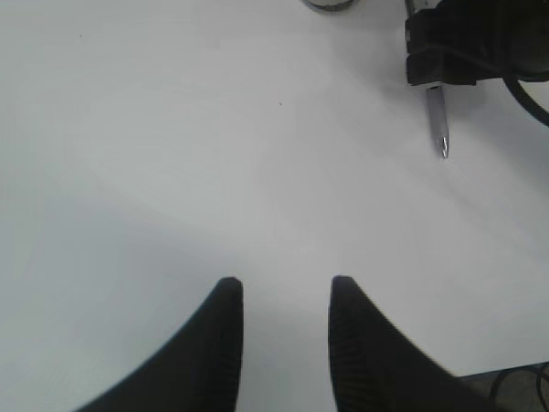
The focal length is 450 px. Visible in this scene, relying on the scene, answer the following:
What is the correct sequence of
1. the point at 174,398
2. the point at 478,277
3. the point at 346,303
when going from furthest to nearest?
1. the point at 478,277
2. the point at 346,303
3. the point at 174,398

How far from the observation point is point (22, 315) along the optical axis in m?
0.296

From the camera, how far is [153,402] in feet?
0.221

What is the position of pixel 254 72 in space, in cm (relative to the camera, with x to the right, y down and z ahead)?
(-1.5, -9.9, 33.0)

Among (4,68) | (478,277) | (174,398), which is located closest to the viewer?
(174,398)

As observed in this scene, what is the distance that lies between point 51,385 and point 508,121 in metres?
0.389

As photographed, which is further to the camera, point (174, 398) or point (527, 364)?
point (527, 364)

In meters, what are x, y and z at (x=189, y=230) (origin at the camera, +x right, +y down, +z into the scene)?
(-0.060, 0.017, 0.317)

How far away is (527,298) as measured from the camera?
1.191 feet

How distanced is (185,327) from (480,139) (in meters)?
0.335

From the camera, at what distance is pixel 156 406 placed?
66 millimetres

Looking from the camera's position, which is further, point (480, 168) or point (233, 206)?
point (480, 168)

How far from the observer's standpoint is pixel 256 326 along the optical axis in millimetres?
323

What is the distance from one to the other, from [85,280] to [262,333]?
0.413 feet

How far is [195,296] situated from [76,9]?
214 mm

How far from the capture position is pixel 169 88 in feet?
1.045

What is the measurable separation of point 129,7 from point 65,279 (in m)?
0.192

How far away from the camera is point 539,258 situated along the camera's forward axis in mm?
366

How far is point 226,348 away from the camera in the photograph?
0.093m

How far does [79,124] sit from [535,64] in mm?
279

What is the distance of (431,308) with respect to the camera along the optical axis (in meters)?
0.347

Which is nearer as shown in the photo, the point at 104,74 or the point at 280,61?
the point at 104,74

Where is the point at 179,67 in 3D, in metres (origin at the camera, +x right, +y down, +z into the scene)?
(-0.068, -0.099, 0.320)
